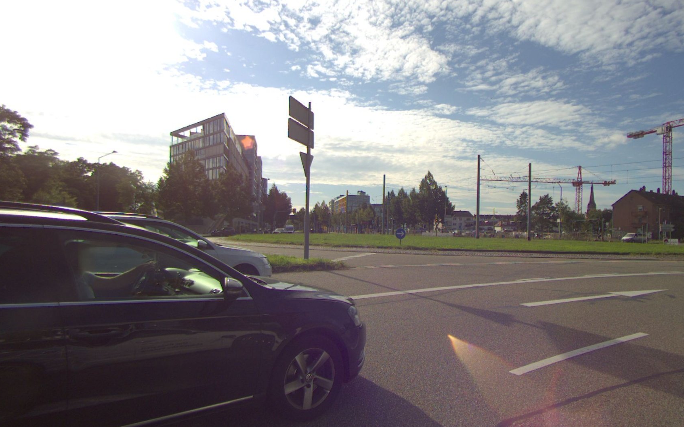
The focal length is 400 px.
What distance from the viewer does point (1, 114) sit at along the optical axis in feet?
165

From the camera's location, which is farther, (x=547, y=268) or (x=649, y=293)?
(x=547, y=268)

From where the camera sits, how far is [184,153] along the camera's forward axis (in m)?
64.5

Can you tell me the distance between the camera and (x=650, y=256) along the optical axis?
59.7 ft

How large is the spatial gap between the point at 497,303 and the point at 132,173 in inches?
2267

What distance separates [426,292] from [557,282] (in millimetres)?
4105

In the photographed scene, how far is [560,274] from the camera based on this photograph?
11470 millimetres

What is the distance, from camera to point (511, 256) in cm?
1688

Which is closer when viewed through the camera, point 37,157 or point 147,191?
point 147,191

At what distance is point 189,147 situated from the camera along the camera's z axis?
64429mm

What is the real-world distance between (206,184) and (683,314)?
62.1 m

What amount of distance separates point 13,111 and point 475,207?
58.3 meters

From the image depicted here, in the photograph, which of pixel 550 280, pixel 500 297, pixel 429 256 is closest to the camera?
pixel 500 297

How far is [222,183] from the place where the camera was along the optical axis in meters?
69.5

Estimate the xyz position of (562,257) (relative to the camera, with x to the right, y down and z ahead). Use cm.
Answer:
(950, 181, 1696)

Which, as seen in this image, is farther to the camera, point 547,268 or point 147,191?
point 147,191

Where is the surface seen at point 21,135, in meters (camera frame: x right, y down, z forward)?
(-41.25, -9.67, 51.95)

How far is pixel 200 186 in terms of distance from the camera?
198ft

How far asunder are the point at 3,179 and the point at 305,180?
52.7 metres

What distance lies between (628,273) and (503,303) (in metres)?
7.13

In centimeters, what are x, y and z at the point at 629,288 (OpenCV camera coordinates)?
(669, 168, 913)

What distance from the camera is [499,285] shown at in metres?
9.35

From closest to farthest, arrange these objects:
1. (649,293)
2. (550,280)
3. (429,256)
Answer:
(649,293) < (550,280) < (429,256)
